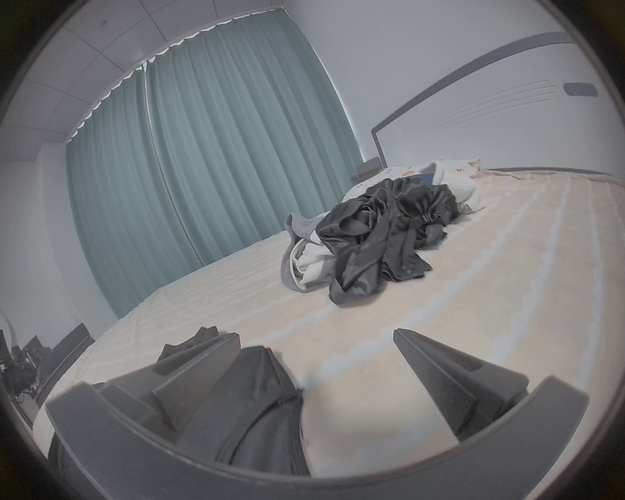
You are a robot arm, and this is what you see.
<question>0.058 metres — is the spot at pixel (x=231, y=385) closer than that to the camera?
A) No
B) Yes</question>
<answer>A</answer>
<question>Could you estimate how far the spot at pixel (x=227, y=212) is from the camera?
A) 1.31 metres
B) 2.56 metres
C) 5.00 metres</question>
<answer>A</answer>
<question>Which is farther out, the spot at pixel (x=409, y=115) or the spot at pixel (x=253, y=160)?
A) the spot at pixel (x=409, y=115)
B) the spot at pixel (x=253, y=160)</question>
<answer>B</answer>
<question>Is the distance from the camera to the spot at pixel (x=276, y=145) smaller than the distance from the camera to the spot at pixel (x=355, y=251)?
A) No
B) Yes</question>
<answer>A</answer>
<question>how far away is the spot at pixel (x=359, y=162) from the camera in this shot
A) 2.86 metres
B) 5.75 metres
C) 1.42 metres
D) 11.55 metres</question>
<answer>C</answer>
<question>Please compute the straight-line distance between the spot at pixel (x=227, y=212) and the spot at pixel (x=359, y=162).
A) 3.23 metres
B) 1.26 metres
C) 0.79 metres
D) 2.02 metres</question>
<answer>B</answer>
